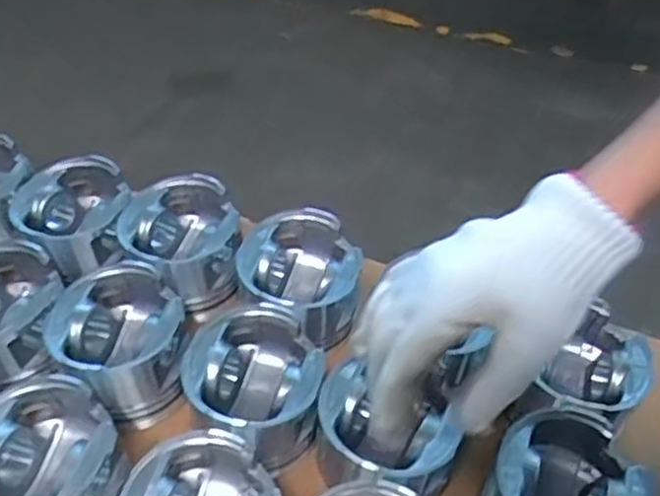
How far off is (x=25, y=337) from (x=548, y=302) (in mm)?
465

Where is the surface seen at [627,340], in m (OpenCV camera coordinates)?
(0.256, 0.080, 0.618)

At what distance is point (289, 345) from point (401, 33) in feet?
7.39

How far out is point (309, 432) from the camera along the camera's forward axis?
58.4cm

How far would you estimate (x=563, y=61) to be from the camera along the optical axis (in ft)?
8.49

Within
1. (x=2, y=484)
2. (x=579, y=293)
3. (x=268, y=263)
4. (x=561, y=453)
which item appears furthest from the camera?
(x=268, y=263)

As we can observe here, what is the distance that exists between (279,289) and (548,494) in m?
0.29

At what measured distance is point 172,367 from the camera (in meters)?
0.60

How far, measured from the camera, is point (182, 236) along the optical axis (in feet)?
2.32

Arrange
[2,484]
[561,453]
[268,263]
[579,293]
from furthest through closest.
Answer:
[268,263], [561,453], [2,484], [579,293]

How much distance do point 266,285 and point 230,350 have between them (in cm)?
9.2

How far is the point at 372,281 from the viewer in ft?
2.46

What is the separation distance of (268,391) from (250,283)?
94mm

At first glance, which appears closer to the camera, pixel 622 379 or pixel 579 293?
pixel 579 293

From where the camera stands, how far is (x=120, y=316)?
0.65 meters

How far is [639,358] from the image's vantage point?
609 millimetres

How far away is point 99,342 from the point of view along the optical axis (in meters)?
0.61

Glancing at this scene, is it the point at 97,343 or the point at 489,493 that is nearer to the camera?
the point at 489,493

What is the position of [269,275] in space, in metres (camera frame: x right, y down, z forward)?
(-0.056, 0.026, 0.658)

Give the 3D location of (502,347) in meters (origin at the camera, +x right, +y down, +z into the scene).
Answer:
(0.083, 0.048, 0.344)

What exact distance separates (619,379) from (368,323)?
302 mm

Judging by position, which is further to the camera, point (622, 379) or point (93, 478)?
point (622, 379)

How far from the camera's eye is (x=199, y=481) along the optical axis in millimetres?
541
